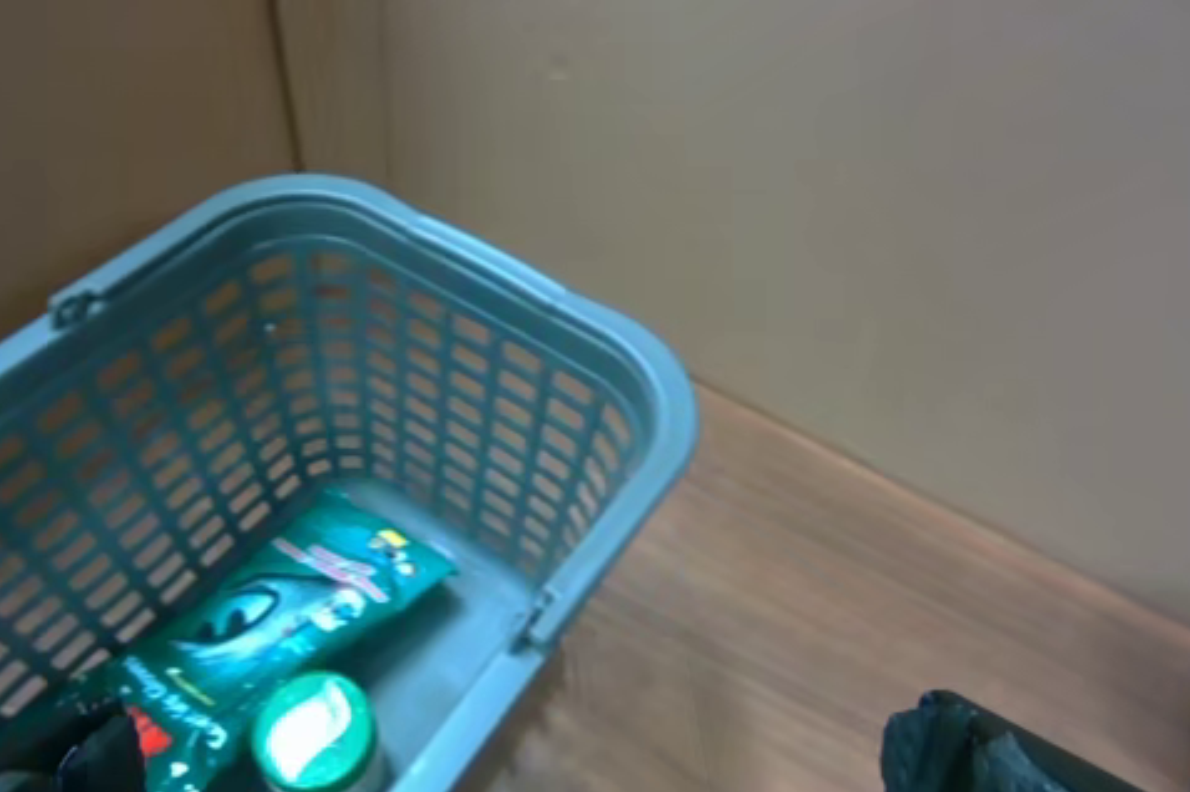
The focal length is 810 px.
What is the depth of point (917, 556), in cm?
67.5
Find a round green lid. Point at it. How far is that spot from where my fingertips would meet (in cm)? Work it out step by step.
Where the fingertips would meet: at (518, 735), depth ≈ 9.5 cm
Round green lid: at (317, 718), depth ≈ 43.5 cm
Ahead = object depth - fingertip depth = 43.5 - 9.5 = 34.0 cm
Right of the fingertips ≈ -11.2 cm
Down from the fingertips ≈ 11.1 cm
Distance = sqrt(ahead^2 + right^2 + down^2) = sqrt(34.0^2 + (-11.2)^2 + 11.1^2) = 37.5 cm
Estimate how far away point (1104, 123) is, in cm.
45.6
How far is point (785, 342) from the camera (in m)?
0.690
